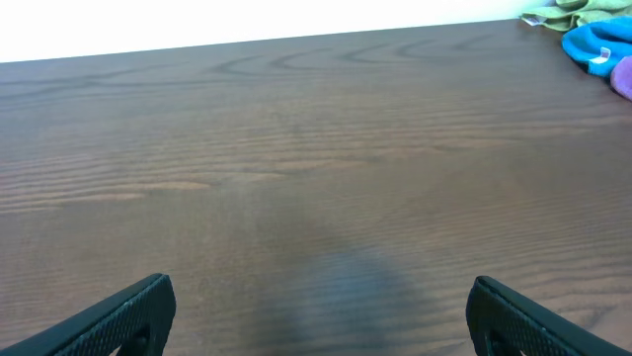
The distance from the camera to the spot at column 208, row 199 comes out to 30.2 cm.
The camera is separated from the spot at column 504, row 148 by 35.2 cm.
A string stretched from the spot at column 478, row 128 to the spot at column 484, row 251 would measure 17.7 cm.
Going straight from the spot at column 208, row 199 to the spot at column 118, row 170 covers 11.1 cm.
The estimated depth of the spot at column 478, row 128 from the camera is 37.8 cm.
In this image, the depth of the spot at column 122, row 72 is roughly 48.3 cm.
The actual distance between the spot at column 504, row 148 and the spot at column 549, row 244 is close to 12.5 cm.
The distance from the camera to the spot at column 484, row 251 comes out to 26.0 cm.
